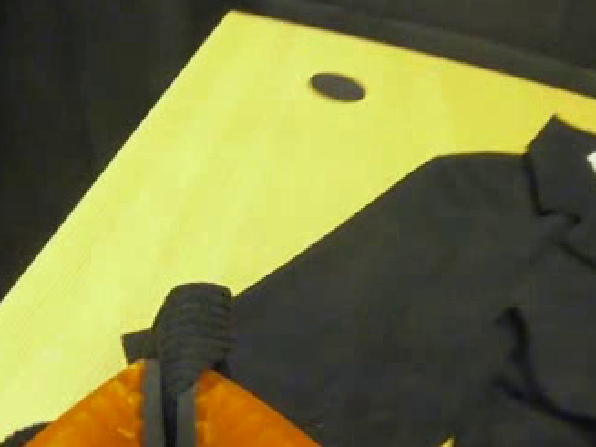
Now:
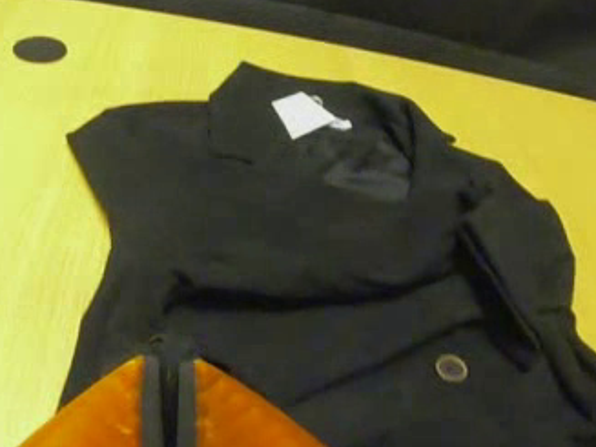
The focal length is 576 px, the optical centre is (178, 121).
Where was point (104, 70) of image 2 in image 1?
[409, 114]
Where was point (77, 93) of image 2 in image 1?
[389, 137]
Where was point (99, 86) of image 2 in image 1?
[409, 131]
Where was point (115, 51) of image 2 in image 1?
[413, 95]
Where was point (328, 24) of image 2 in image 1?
[580, 78]
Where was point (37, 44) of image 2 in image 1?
[332, 81]
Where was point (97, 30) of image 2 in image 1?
[387, 70]
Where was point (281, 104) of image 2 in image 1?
[594, 161]
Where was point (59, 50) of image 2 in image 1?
[356, 89]
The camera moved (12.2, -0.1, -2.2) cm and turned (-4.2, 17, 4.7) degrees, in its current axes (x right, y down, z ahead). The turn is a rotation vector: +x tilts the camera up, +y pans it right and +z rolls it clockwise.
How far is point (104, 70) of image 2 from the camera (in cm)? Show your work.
In image 1: (409, 114)
Lens distortion: too large to triangulate
Estimated depth ≈ 53.7 cm
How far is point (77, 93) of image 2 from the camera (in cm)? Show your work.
In image 1: (389, 137)
Lens distortion: too large to triangulate
Estimated depth ≈ 49.5 cm
